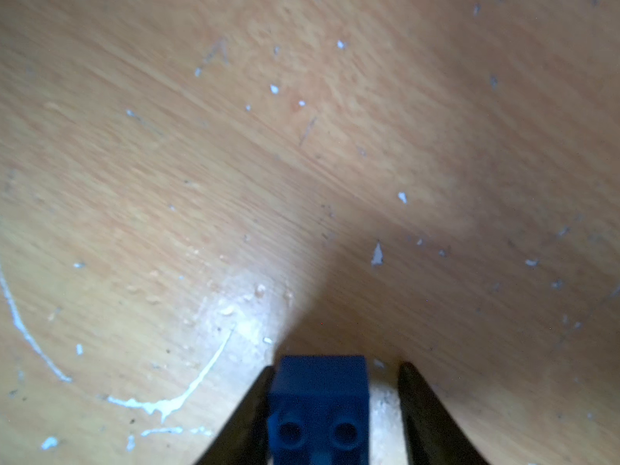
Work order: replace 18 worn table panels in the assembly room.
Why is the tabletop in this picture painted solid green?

It isn't green; the surface is a tan, wood-grained brown with pale scuffs and chips.

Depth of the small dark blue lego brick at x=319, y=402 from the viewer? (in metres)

0.070 meters

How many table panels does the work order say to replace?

18 table panels

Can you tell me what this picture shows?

A dark blue plastic brick sits between two dark gripper fingers above a worn, wood-grained surface.

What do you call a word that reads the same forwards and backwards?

It is called a palindrome.

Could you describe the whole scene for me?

The view looks onto a brown wood-grained surface marked with pale chips, specks and curved scratches. At the bottom edge, a blue toy-style brick sits between two dark, blurry gripper fingers. A bright patch of reflected light shows to the left of the brick, and a shadow falls across the right side.

